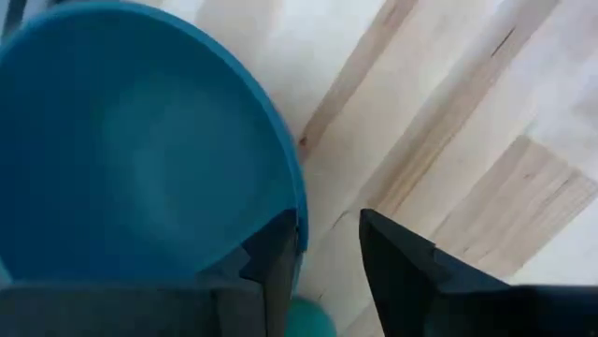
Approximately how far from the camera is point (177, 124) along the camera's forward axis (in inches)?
5.88

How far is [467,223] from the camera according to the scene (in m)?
0.16

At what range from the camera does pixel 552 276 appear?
150 millimetres

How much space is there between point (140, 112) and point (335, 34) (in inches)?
4.19

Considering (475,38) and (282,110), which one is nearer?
(475,38)

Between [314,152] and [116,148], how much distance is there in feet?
0.34

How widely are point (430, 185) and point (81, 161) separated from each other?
0.582 ft

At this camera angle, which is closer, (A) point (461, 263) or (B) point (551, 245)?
(A) point (461, 263)

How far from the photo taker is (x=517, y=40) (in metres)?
0.14

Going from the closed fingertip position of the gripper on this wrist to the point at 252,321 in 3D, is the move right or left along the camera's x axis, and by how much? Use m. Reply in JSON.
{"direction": "left", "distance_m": 0.017}

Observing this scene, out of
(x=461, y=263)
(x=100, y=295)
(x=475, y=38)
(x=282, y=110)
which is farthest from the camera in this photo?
(x=282, y=110)

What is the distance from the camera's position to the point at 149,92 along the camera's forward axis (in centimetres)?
14.1

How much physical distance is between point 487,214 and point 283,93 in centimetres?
12.5

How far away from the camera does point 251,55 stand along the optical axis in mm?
172

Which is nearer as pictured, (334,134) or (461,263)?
(461,263)

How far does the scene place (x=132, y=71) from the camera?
13.4 cm

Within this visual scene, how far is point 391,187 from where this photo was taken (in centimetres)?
16.4

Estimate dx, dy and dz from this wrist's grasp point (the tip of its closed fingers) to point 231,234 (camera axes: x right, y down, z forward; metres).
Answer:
(-0.047, 0.013, 0.047)

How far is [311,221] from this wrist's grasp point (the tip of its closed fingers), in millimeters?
71

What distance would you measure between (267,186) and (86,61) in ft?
0.31

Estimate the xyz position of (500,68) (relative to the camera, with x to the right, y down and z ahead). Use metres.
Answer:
(0.093, -0.048, 0.141)

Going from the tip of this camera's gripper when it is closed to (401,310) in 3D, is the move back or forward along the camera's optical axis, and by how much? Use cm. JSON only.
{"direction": "back", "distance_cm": 3.7}

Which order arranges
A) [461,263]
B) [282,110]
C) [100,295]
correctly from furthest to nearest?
[282,110], [461,263], [100,295]

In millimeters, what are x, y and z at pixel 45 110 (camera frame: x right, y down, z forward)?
(-113, -27, 132)

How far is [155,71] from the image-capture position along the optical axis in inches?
5.28

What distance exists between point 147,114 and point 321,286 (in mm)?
137

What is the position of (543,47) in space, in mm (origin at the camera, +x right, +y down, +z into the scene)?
(109, -56, 135)
